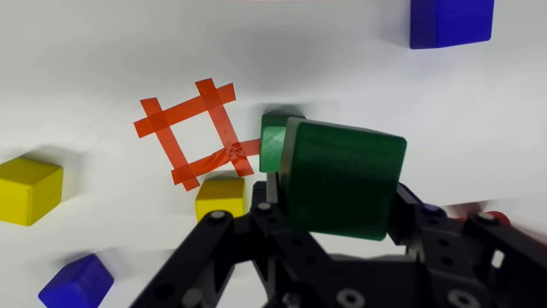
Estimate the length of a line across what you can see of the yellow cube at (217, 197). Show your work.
Actual span ≈ 5.2 cm
Edges: (194, 200), (245, 194)
Apparent span = √((245 - 194)² + (200 - 194)²) = 51 px
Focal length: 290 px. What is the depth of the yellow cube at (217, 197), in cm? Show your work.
Distance = focal length · actual span / apparent span = 290 · 5.2 / 51 = 29.6 cm
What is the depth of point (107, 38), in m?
0.294
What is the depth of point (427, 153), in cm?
34.4
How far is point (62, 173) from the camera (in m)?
0.334
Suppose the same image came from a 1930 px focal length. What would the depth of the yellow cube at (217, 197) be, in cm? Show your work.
Distance = focal length · actual span / apparent span = 1930 · 5.2 / 51 = 196.8 cm
